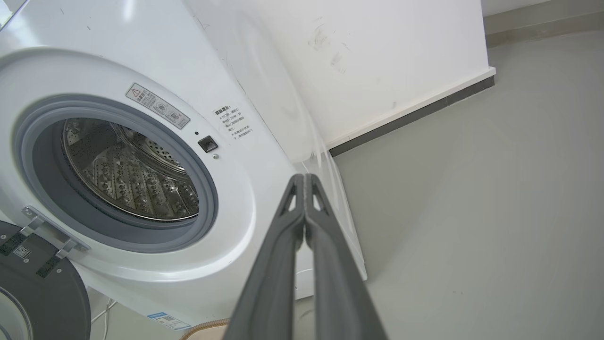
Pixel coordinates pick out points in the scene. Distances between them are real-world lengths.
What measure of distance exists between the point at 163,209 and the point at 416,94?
97.1cm

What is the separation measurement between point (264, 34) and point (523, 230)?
0.799 meters

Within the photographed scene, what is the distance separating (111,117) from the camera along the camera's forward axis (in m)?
0.323

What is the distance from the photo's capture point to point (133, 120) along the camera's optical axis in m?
0.330

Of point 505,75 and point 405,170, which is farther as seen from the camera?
point 505,75

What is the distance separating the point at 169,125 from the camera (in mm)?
337

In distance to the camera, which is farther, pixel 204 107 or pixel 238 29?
pixel 238 29

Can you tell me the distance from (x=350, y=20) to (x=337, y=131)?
0.404 metres

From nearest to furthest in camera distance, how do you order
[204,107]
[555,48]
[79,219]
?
[204,107] < [79,219] < [555,48]

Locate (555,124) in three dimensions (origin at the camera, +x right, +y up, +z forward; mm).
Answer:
(711, 119, 612)

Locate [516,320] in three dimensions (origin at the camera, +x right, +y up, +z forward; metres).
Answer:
(0.379, -0.269, 0.382)

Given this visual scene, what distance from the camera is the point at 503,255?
465 mm

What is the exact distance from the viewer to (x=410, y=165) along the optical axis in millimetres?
786

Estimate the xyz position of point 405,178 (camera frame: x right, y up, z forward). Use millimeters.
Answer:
(342, -36, 761)

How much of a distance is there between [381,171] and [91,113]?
78.8cm

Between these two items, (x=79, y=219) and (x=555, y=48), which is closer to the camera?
(x=79, y=219)

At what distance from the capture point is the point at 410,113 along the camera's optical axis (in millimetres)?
920

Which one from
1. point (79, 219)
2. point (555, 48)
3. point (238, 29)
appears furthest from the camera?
point (555, 48)

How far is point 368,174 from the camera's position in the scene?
2.825 feet

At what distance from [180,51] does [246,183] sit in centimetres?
20.4

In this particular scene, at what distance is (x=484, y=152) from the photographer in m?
0.673

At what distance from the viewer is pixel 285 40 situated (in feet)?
2.619

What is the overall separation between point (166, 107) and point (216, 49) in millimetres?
117
